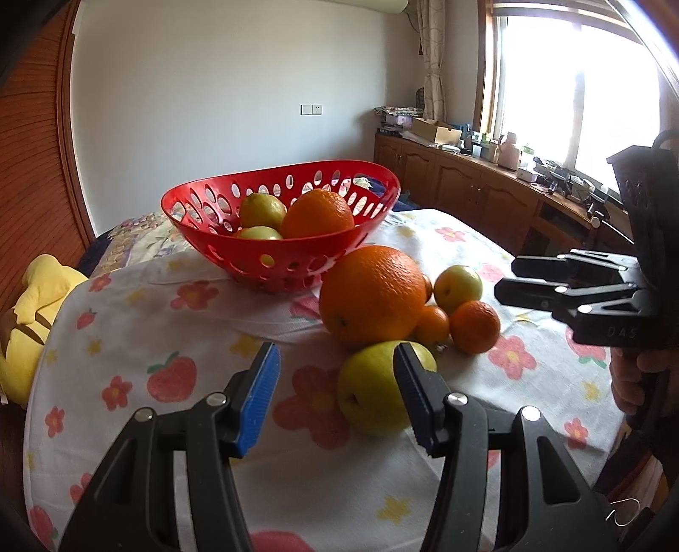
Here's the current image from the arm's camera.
| the floral-cloth worktop at (169, 322) range from camera | 21.6 cm |
| proximity winner the point at (158, 130) vs the point at (487, 434) | the point at (487, 434) |
| the point at (142, 237) camera depth | 84.4 cm |
| the point at (394, 152) camera distance | 186.8 cm |
| farther item, the point at (181, 328) vs the point at (360, 67) | the point at (360, 67) |
| lens-to-point at (352, 467) distance | 13.0 cm |
